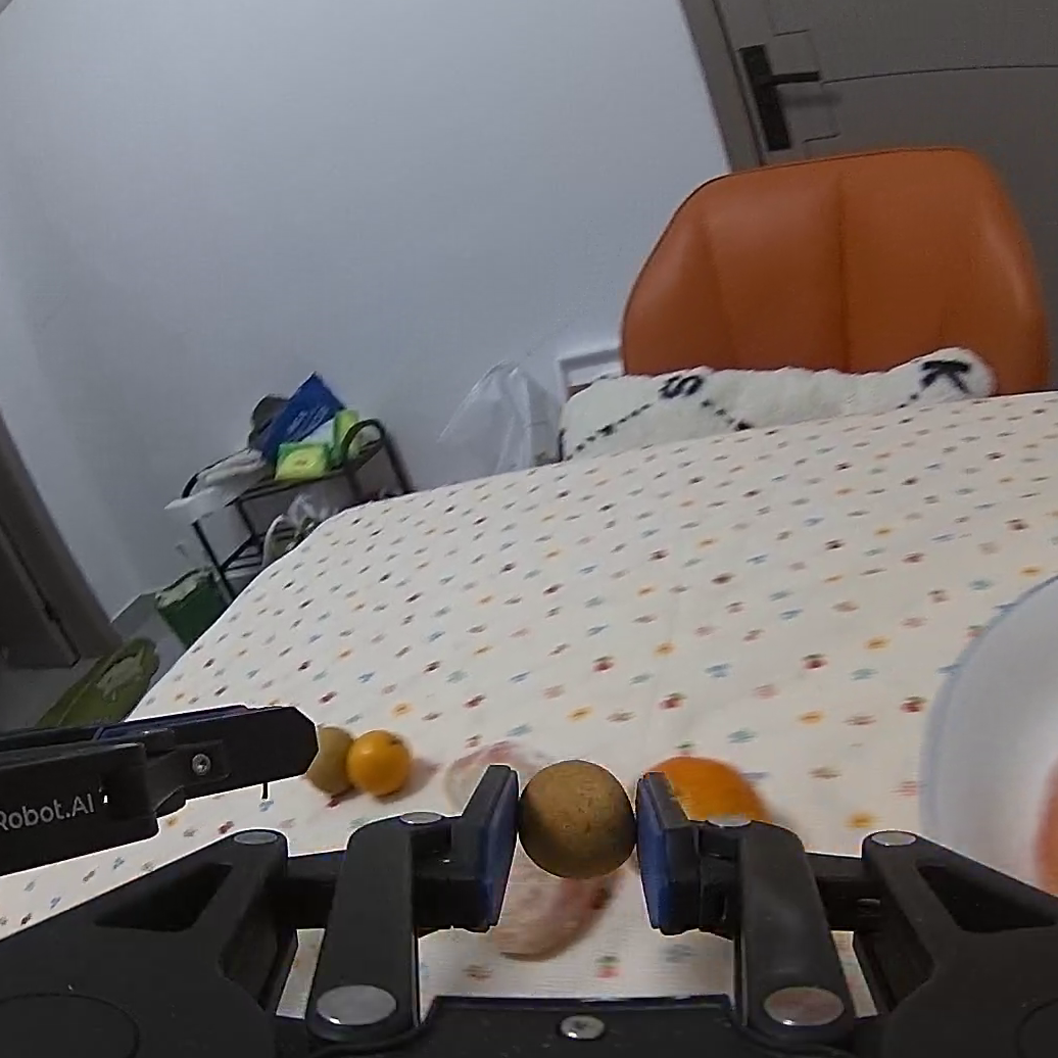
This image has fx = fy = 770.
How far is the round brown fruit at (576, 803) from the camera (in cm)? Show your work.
True span ≈ 2.0 cm
Opposite edges: (576, 760), (576, 877)
Span in pixels = 877 - 760 = 117 px
Depth = focal length × true span / span in pixels = 770 × 2.0 / 117 = 13.2 cm
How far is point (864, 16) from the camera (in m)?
1.117
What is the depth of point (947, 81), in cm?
115.0
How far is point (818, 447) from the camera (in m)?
0.439
